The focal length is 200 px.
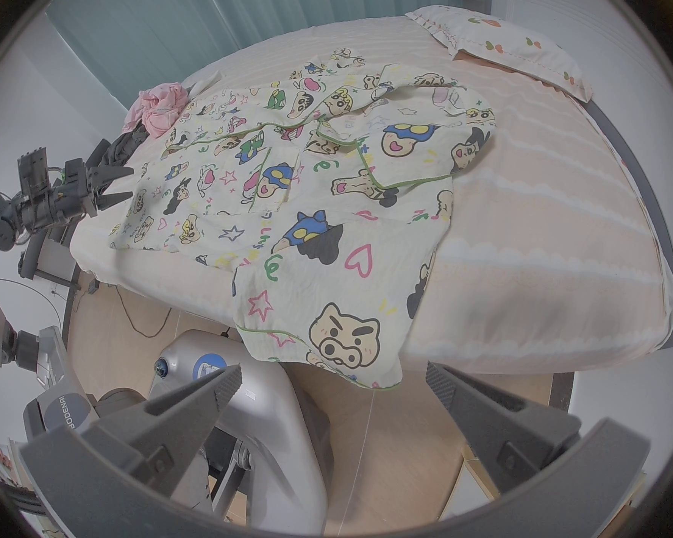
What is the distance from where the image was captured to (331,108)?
0.205 m

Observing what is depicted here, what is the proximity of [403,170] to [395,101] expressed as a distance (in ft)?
0.459

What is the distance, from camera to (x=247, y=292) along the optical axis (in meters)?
0.143

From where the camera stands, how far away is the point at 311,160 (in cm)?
17.5

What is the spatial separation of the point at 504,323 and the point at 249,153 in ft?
1.059

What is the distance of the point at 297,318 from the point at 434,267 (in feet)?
0.354

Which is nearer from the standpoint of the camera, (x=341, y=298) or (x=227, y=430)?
(x=341, y=298)

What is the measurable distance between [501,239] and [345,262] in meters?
0.131

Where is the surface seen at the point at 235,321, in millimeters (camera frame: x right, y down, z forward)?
(-83, 44, 147)

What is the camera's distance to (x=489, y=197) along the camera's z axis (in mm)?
144

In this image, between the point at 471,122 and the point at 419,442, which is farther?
the point at 419,442

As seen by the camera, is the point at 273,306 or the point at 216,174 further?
the point at 216,174

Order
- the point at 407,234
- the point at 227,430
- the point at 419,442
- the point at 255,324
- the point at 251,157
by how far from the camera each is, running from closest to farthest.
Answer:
the point at 407,234, the point at 255,324, the point at 251,157, the point at 227,430, the point at 419,442

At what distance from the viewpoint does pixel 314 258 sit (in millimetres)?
141

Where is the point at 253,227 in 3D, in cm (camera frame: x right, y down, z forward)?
(-7.6, -3.8, 17.0)

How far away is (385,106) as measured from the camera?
0.190 meters

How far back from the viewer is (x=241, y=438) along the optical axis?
0.921 feet

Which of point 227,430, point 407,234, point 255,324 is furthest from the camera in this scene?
point 227,430

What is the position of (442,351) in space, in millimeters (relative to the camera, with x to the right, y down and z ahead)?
(82, 63, 132)

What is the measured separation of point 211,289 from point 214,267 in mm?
22

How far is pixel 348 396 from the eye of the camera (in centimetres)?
48.8

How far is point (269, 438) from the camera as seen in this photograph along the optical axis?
0.905ft

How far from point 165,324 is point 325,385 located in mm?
746
